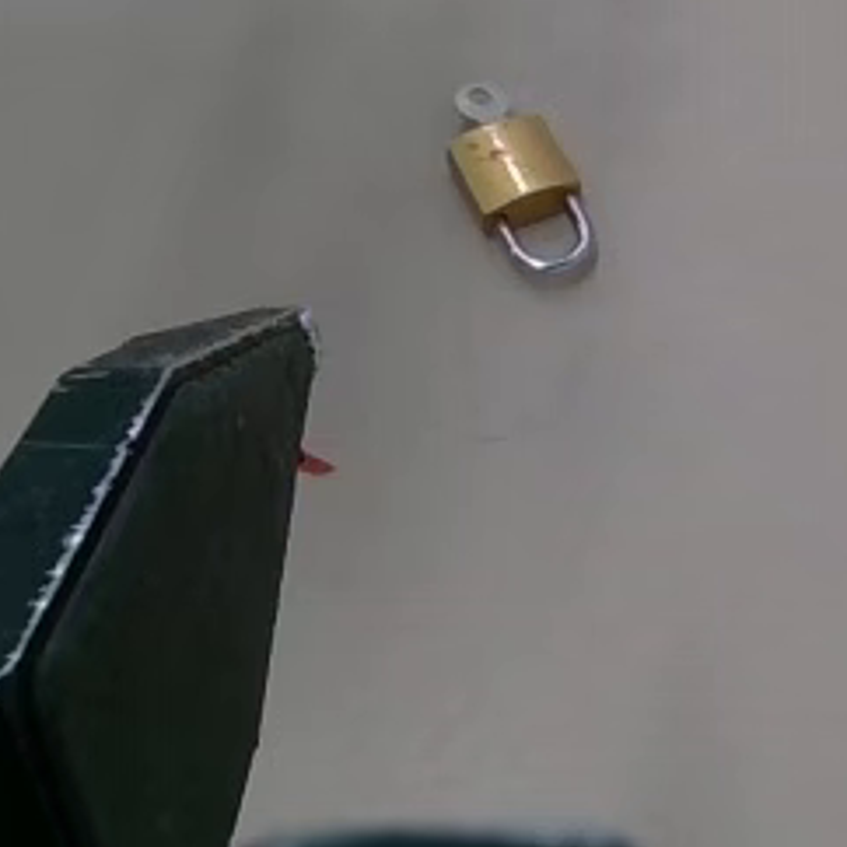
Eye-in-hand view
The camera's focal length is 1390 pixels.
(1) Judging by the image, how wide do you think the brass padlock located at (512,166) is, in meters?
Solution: 0.022 meters
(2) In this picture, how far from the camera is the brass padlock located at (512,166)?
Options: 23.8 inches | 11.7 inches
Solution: 11.7 inches
